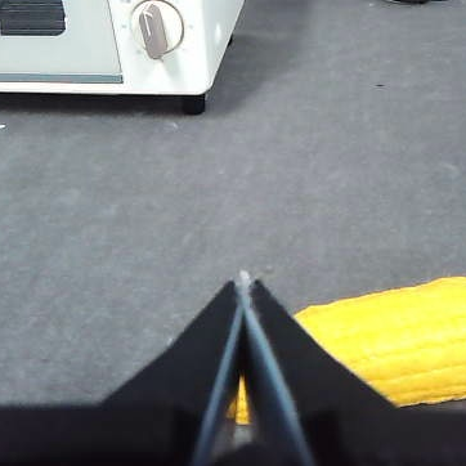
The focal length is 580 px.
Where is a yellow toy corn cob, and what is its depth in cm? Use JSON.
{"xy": [422, 343], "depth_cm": 21.7}
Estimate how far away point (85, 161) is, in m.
0.40
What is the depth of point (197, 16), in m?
0.39
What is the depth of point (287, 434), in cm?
8.1
